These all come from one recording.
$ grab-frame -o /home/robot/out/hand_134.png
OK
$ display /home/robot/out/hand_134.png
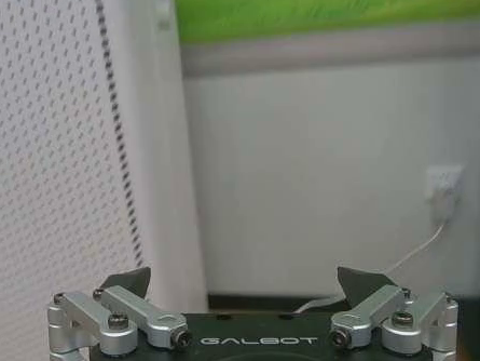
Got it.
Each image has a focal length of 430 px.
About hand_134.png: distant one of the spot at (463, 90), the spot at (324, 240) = The spot at (324, 240).
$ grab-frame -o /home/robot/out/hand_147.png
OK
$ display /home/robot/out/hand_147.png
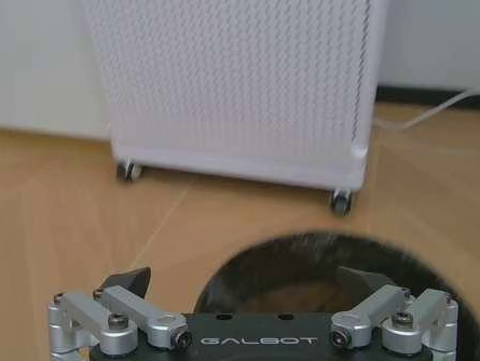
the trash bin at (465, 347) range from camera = 354 millimeters.
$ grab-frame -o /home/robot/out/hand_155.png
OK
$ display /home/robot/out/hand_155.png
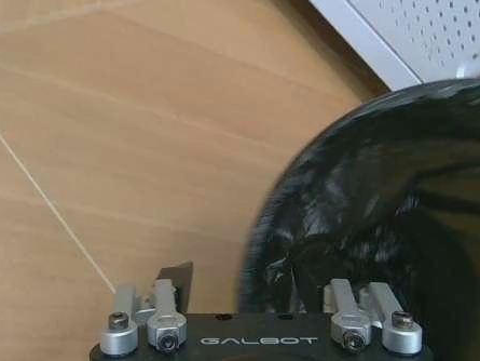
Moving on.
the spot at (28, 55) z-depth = 452 millimeters.
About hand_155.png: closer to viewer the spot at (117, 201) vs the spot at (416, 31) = The spot at (117, 201).
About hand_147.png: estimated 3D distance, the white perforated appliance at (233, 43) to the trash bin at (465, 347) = 573 millimeters.
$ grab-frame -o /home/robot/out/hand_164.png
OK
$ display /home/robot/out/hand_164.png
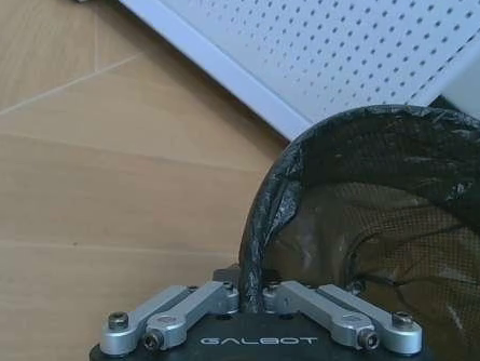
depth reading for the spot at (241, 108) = 703 millimeters.
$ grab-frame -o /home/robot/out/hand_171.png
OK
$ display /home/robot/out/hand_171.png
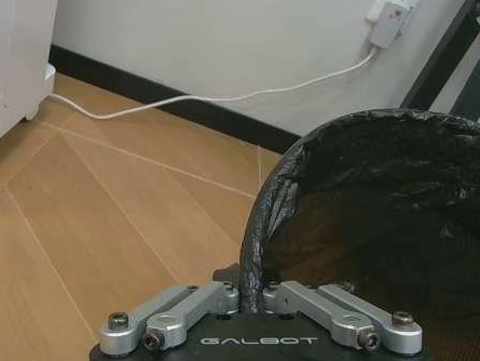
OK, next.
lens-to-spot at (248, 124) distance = 998 millimeters.
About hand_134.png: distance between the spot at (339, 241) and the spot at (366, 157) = 242 millimeters.
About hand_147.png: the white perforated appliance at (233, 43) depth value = 739 millimeters.
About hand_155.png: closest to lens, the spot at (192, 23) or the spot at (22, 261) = The spot at (22, 261).
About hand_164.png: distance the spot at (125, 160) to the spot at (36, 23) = 265 millimeters.
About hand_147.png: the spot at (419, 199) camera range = 898 millimeters.
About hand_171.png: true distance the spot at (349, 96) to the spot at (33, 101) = 654 millimeters.
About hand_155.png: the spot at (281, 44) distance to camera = 675 millimeters.
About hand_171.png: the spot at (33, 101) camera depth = 674 millimeters.
